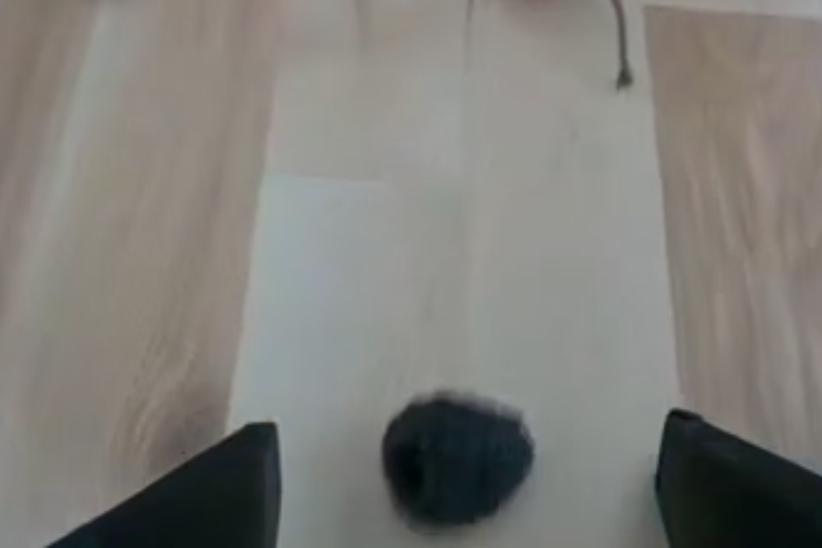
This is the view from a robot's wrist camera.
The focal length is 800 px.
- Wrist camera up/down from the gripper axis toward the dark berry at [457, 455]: down
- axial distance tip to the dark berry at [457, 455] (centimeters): 2
